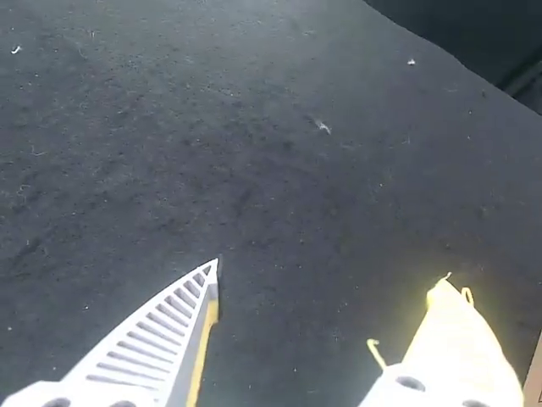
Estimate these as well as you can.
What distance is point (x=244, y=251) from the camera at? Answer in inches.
8.6in
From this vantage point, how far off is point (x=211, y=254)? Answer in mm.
212mm
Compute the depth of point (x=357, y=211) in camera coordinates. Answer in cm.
25.4cm
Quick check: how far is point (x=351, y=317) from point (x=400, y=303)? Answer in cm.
3.4cm
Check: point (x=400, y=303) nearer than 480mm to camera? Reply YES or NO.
YES
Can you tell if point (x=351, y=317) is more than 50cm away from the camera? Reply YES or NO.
NO
